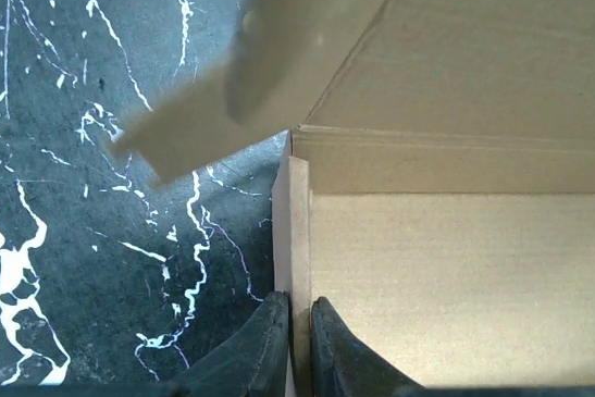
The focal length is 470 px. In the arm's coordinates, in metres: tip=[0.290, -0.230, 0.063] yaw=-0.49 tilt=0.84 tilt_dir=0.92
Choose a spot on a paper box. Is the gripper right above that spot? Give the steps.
Paper box: pixel (523, 190)
Spot straight below the gripper: (298, 305)
Offset right in the picture ≈ 0.101 m
Offset up in the picture ≈ 0.040 m
Picture right, in the arm's axes = (cos(yaw), sin(yaw)) = (cos(-0.49), sin(-0.49)) = (0.882, -0.471)
Picture up, in the arm's axes = (-sin(yaw), cos(yaw)) = (0.471, 0.882)
Move = offset right · picture right + offset up · picture up = 0.101 · (0.882, -0.471) + 0.040 · (0.471, 0.882) = (0.108, -0.012) m
Target = tip + move = (0.290, -0.230) + (0.108, -0.012) = (0.398, -0.242) m
Distance to move = √(0.108² + (-0.012)²) = 0.109 m
Lined up (within 0.02 m)? 0.109 ≥ 0.02, so no
